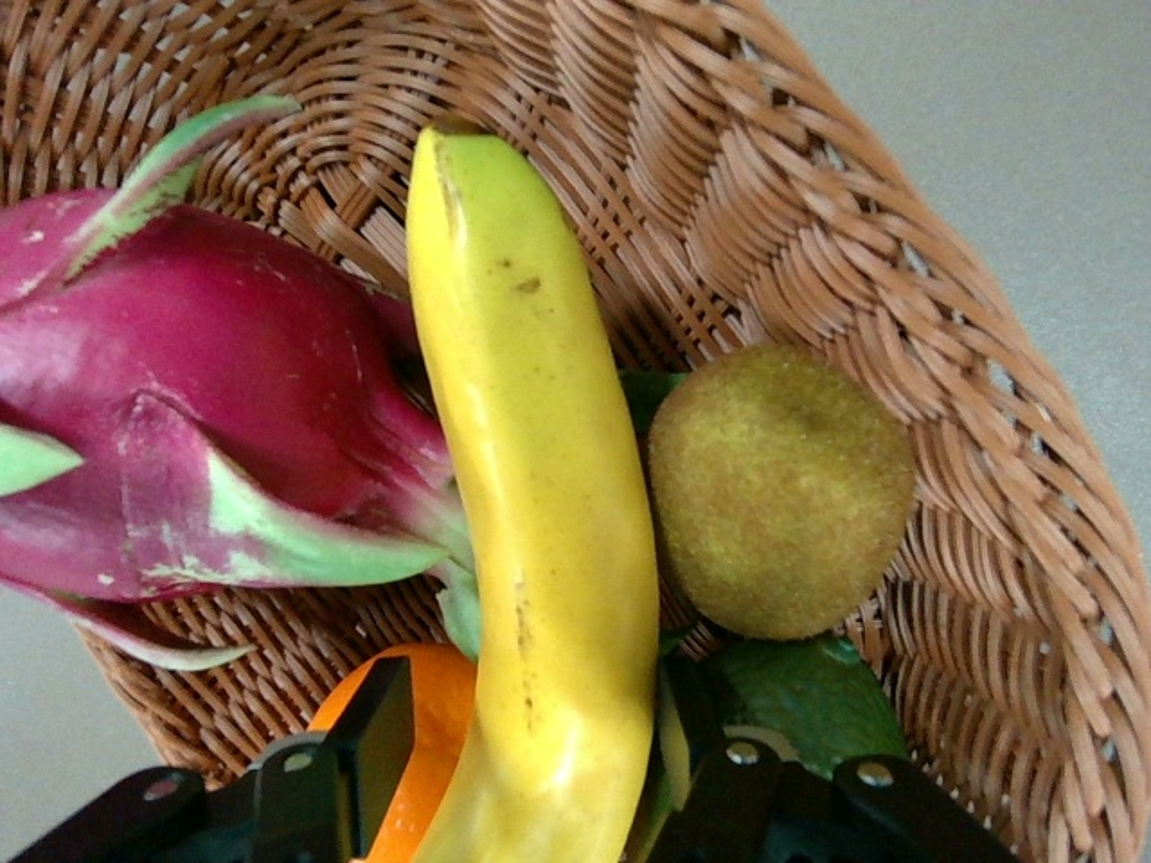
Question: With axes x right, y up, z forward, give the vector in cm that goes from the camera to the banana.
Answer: (-0.9, -0.3, 12.9)

